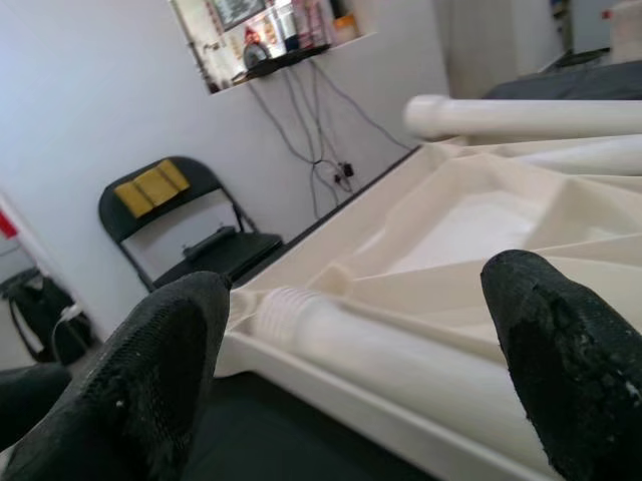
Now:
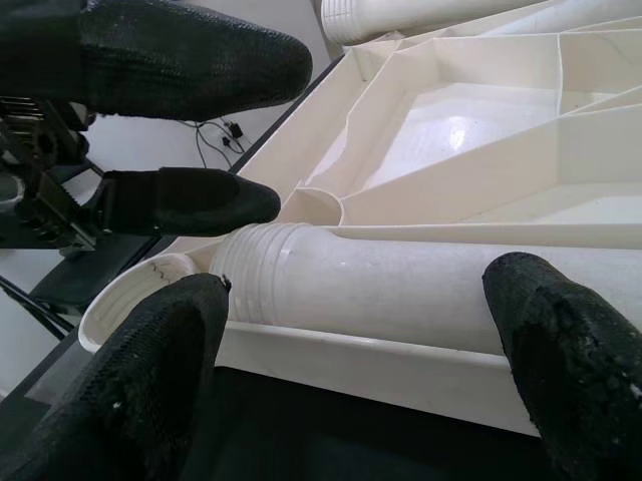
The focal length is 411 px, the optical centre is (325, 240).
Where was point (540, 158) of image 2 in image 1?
hidden
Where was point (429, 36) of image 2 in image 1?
[485, 149]
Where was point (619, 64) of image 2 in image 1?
[611, 211]
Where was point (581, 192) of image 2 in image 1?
hidden
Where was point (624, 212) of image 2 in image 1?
hidden
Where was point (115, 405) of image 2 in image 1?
on the gripper
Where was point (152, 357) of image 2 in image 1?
on the gripper
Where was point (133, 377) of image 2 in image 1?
on the gripper
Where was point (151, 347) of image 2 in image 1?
on the gripper
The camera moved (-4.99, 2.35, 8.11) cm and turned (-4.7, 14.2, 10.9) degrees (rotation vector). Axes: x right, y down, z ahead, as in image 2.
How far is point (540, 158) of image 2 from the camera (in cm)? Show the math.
Same point in image 1: hidden, so can't triangulate
Depth: about 17.3 cm
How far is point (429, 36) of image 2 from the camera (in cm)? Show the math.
Same point in image 1: (485, 149)
Lens distortion: small
With the camera's turn undone = (485, 149) rotated by (4.7, -14.2, -10.9) degrees = (357, 101)
Disparity in x = 357 - 429 = -72 px
Pixels from centre = 357 - 325 = 32 px
Depth = (focal length * move right - pixels from centre * move ahead) / disparity = (411 * (-4.99) - 32 * 8.11) / (-72) = (-2050.89 - 259.52) / (-72) = -2310.41 / (-72) = 32.1 cm
